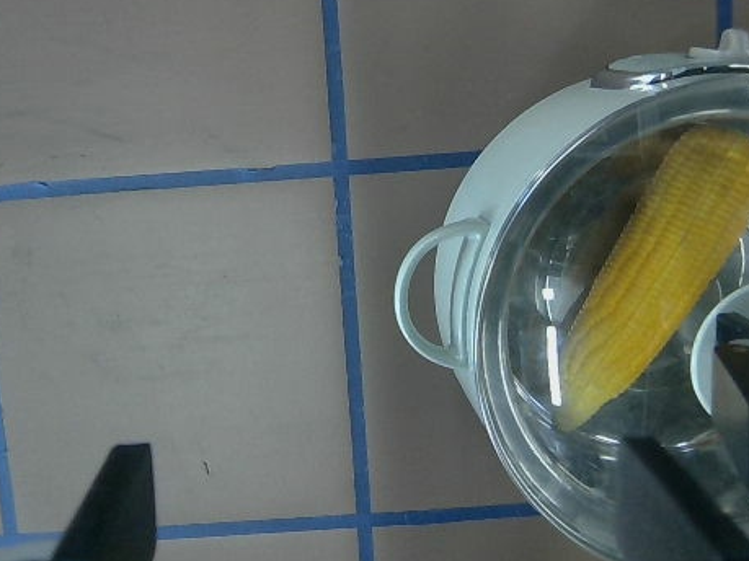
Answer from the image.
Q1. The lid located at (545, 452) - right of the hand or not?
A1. yes

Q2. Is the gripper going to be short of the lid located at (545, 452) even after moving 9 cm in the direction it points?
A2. yes

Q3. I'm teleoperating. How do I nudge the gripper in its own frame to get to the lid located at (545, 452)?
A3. 9.8 cm to the right, 9.4 cm down, 19.9 cm forward

